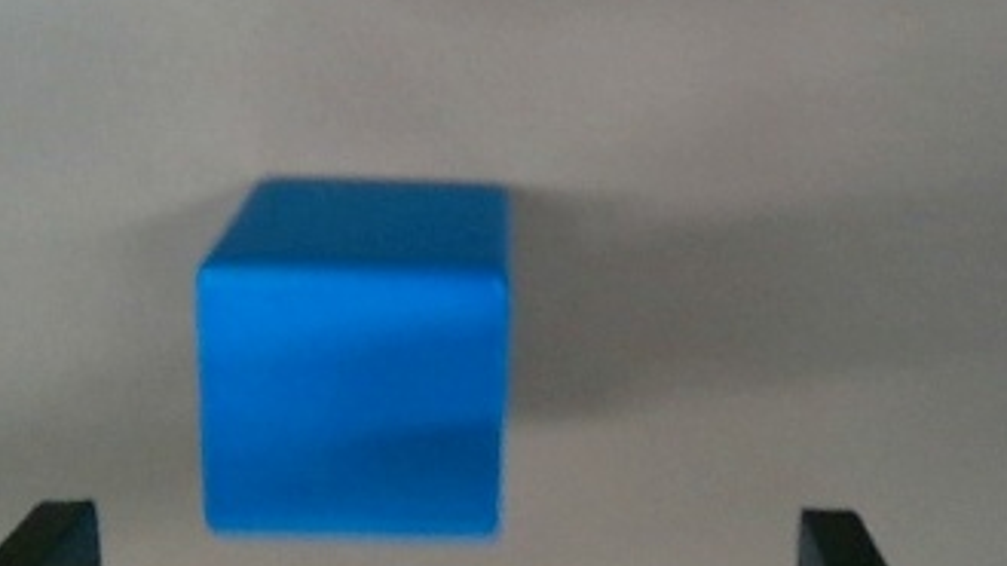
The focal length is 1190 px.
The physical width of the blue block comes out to 4.9 cm.
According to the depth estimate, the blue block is 18.8 cm from the camera.
